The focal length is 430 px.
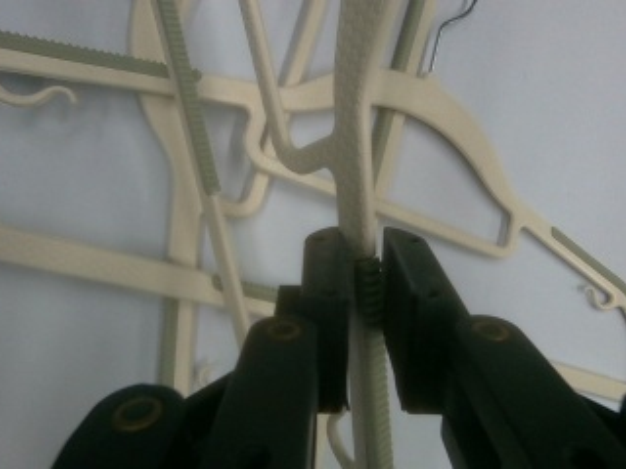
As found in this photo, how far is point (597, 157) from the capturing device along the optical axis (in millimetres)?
258

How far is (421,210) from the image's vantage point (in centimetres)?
21.2

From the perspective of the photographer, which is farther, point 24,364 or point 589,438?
point 24,364

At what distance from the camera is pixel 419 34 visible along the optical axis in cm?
21.1

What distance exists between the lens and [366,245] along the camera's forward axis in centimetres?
9.2

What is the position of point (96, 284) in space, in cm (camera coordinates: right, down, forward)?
(-8.1, 1.9, 16.1)

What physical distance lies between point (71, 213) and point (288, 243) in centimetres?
8.5

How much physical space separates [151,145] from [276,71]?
63mm

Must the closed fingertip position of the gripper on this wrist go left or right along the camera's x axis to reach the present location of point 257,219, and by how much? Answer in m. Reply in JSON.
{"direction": "left", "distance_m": 0.035}

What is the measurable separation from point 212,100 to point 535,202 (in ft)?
0.600

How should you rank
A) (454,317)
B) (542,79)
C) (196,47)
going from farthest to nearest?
(542,79)
(196,47)
(454,317)

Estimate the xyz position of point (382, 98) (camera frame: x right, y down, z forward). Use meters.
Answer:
(0.032, -0.063, 0.197)

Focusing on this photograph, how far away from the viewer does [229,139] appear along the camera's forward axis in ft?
0.589

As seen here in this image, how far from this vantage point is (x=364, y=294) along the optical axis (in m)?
0.091

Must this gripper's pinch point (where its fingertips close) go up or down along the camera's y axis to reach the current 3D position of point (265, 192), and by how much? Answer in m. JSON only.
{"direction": "up", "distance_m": 0.025}

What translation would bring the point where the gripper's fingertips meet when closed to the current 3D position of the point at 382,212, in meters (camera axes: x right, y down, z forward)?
(0.022, -0.017, 0.091)

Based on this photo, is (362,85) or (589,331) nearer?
(362,85)

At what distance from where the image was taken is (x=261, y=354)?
6.4 cm

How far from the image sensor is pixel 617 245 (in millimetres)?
263

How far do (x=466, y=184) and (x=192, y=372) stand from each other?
0.527 ft

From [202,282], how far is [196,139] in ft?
0.187

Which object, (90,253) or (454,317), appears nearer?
(454,317)

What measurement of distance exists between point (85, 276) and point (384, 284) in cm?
12.2

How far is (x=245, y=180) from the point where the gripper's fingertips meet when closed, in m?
0.085

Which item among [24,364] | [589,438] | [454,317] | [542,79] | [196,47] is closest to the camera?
[589,438]

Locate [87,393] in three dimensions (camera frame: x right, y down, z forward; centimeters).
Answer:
(-8.4, 5.9, 15.9)

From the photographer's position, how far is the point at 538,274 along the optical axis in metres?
0.239
